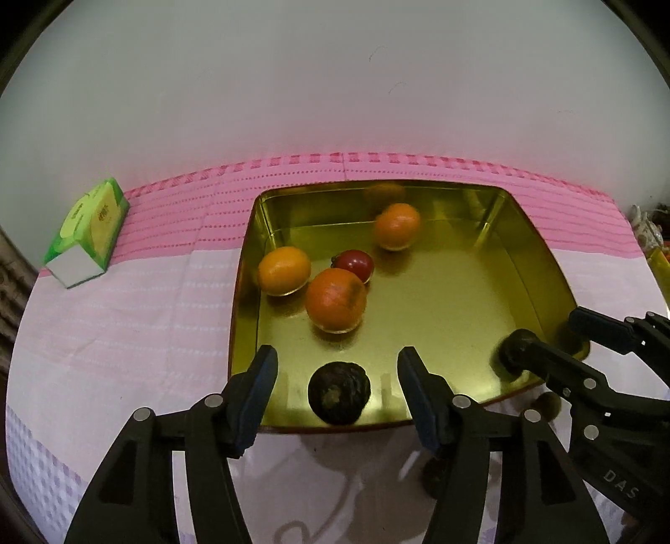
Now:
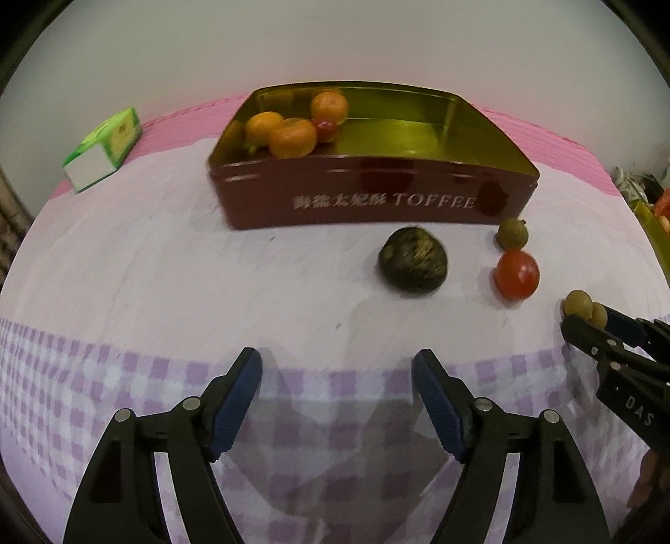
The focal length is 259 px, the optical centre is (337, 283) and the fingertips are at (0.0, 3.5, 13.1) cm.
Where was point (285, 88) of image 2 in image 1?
[301, 190]
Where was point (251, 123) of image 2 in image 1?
[266, 267]
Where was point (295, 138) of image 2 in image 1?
[341, 304]
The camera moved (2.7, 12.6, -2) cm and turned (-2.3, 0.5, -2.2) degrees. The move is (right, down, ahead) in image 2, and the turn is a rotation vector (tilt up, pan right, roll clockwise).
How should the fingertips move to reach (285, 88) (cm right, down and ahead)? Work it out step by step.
Same point in image 1: (301, 190)
Lens distortion: too large to triangulate
Estimated depth ≈ 21.7 cm
Right of the camera ≈ -5.6 cm
Down from the camera ≈ -21.0 cm
From the fingertips = (right, down, depth) − fingertips = (-5.6, -21.0, 21.7) − (0.0, 3.5, 13.1) = (-5.6, -24.5, 8.6) cm
Between the fingers? no
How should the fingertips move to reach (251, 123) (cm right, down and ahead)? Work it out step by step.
Same point in image 1: (266, 267)
Lens distortion: too large to triangulate
Estimated depth ≈ 19.4 cm
Right of the camera ≈ -7.8 cm
Down from the camera ≈ -14.6 cm
From the fingertips = (right, down, depth) − fingertips = (-7.8, -14.6, 19.4) − (0.0, 3.5, 13.1) = (-7.8, -18.1, 6.3) cm
Between the fingers? no
